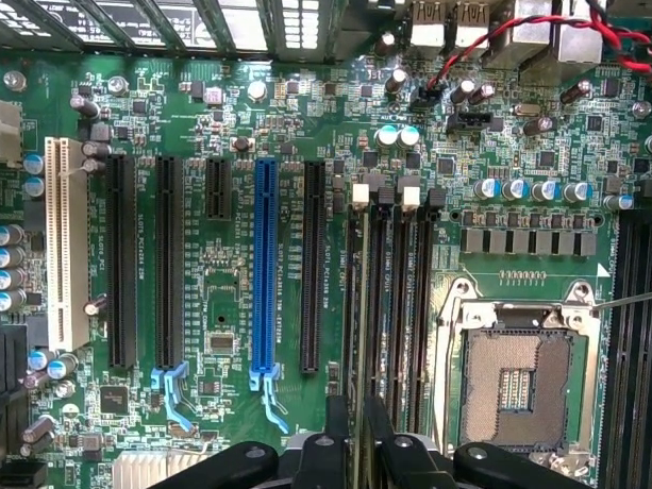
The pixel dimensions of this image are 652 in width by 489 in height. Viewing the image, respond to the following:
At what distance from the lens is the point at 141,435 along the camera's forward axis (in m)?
0.188

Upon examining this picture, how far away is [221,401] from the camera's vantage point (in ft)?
0.621

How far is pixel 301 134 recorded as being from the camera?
18.4 cm

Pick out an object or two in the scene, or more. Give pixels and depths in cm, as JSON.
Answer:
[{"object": "ram", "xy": [363, 332], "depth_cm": 18.7}, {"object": "open processor socket", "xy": [517, 386], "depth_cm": 19.4}]

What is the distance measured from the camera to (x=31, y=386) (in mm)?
177

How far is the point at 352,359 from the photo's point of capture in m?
0.191

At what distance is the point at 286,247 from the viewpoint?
187 mm

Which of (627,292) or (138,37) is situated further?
(627,292)

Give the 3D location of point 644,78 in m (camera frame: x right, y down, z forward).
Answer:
(0.145, -0.076, 0.190)

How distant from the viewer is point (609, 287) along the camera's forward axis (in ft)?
0.638

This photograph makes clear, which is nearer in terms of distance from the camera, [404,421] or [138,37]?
[138,37]

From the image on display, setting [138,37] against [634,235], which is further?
[634,235]

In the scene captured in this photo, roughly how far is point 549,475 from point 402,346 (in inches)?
4.19

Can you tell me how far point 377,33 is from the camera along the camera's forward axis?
181mm

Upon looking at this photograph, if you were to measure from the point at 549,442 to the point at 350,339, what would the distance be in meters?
0.108

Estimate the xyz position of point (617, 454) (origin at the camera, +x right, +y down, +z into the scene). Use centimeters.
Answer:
(14.1, 10.1, 19.8)

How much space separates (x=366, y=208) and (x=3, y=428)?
0.589 feet

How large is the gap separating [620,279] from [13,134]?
0.903 ft
